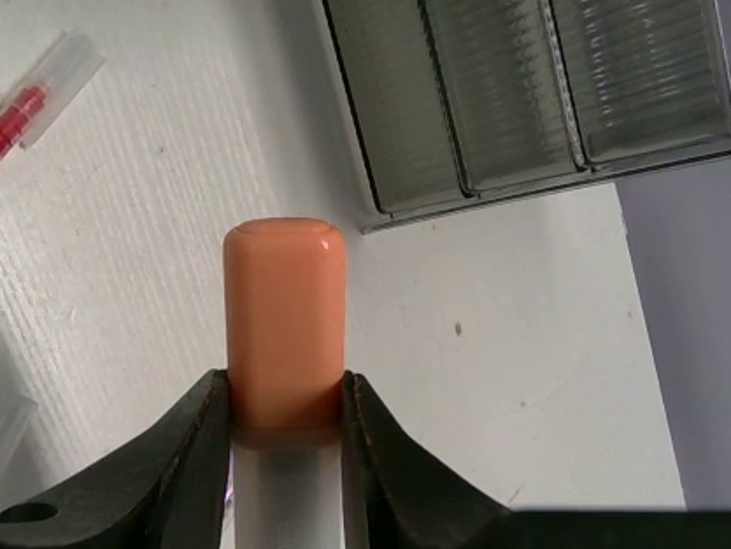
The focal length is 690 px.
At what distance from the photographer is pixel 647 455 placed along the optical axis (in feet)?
1.709

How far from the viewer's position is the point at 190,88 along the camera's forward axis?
10.54 inches

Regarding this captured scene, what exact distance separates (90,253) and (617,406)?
0.393 m

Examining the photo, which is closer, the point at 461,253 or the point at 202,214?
the point at 202,214

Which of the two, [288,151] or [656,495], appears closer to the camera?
[288,151]

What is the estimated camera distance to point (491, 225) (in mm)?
404

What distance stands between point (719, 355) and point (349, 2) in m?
0.392

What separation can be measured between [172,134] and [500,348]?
0.225 metres

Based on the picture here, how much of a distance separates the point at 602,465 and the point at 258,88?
0.342 meters

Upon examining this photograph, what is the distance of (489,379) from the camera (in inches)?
15.26

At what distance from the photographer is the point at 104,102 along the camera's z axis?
24.2cm

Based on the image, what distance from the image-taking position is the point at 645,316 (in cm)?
55.3

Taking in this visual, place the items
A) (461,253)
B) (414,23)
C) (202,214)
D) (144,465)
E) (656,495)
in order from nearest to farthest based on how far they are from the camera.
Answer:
(144,465)
(202,214)
(414,23)
(461,253)
(656,495)

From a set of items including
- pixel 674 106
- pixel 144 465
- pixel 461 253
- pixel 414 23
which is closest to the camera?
pixel 144 465

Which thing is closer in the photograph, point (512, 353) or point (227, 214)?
point (227, 214)

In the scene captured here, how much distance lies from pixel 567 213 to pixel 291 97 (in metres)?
0.236

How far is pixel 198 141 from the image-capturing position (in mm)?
268

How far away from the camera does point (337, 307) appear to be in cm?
13.2

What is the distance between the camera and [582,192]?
1.601 feet

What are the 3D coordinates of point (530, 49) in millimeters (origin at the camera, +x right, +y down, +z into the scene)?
(62, -85, 270)

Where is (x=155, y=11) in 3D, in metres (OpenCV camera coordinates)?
(-0.080, -0.100, 0.261)

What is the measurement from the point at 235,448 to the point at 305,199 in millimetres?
183

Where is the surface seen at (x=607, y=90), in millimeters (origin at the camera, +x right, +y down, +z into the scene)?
(87, -66, 257)
